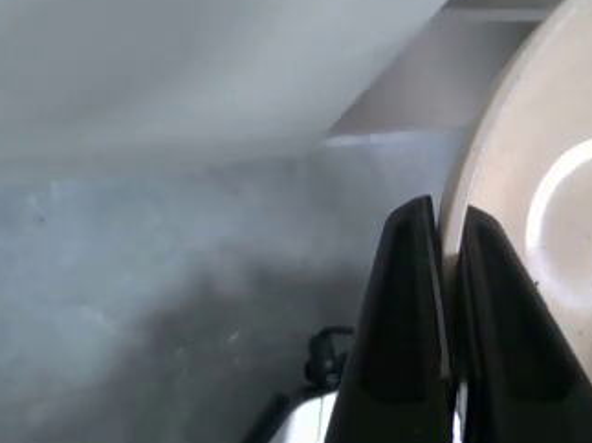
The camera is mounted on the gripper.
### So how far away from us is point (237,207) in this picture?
0.776 metres

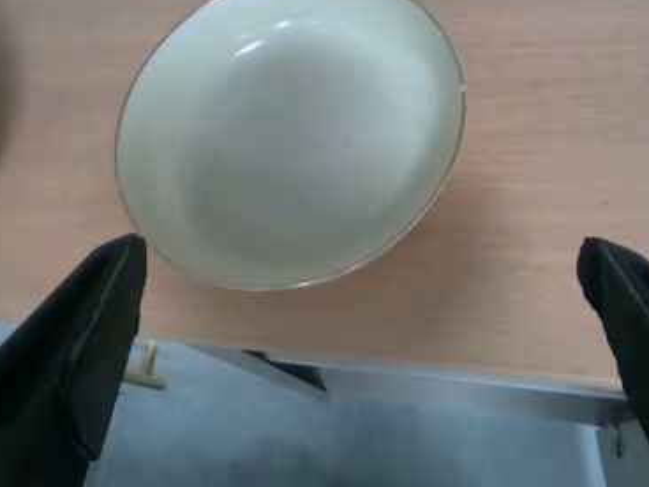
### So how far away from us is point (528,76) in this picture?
0.254 metres

